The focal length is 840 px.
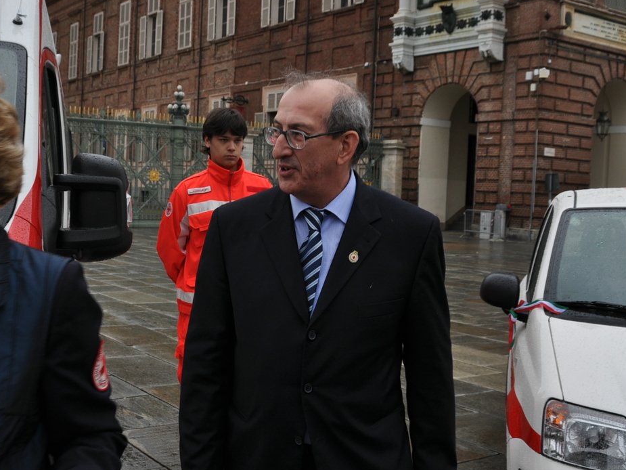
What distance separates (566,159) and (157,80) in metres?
20.8

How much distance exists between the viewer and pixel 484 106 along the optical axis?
24.0 meters

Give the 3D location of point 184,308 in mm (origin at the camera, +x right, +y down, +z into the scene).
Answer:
(-693, 395, 4470)

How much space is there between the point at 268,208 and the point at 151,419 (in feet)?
11.6

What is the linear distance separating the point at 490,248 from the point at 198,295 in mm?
19316

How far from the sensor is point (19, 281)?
158 cm

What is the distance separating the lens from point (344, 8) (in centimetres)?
2792

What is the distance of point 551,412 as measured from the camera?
333 cm

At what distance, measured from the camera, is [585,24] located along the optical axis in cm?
2368

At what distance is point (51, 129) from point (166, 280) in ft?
29.8

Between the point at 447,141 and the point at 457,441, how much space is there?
21.5 m

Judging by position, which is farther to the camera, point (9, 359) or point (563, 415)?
point (563, 415)

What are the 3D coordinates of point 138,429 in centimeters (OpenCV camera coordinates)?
(-112, 125, 530)

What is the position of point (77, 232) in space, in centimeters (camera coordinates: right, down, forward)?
(-96, -1, 336)

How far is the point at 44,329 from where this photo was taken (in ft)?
5.13

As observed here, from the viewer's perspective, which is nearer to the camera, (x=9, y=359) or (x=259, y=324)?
(x=9, y=359)

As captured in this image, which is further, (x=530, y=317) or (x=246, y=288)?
(x=530, y=317)

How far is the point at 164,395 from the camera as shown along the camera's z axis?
616 cm

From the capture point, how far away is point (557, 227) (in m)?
4.60

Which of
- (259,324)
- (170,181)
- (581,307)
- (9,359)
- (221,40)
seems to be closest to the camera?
(9,359)

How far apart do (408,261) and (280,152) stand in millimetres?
457

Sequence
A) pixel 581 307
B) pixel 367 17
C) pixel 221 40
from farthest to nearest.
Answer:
pixel 221 40 → pixel 367 17 → pixel 581 307

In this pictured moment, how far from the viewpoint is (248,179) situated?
469cm
